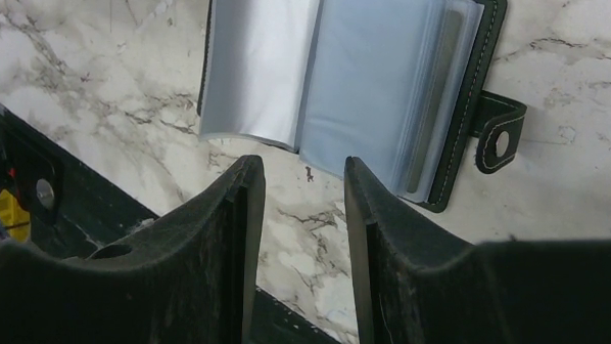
Should the jaws be shifted right to match up with the black card holder @ [491, 122]? (Y/N)
Answer:
Y
How far forward, along the gripper's axis, is the black card holder @ [491, 122] from the tips of the jaws (centimetres)? Tell me briefly.
Answer:
Approx. 1.6 cm.
